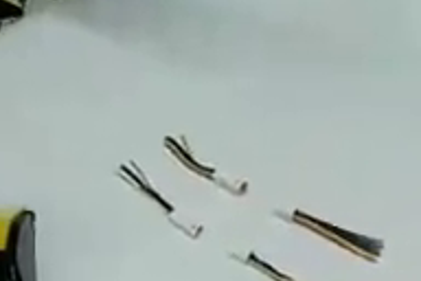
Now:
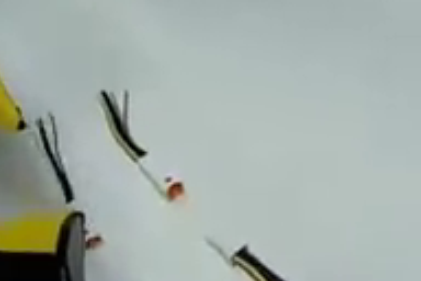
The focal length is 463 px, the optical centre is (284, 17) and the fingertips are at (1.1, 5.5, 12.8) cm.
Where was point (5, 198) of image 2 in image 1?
[119, 223]
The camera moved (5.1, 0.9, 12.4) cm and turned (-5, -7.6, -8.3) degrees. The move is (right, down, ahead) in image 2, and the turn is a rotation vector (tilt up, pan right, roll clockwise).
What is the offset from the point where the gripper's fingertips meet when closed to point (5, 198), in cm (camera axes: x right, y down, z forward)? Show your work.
Match in image 1: (119, 223)
Lens distortion: too large to triangulate
Estimated depth ~ 20.1 cm
Right of the camera ~ -15.0 cm
Down from the camera ~ 9.7 cm
Offset = (right, down, depth) - fingertips = (-15.0, 9.7, 20.1) - (1.1, 5.5, 12.8) = (-16.1, 4.2, 7.3) cm
Would the fingertips close on that exact spot? no
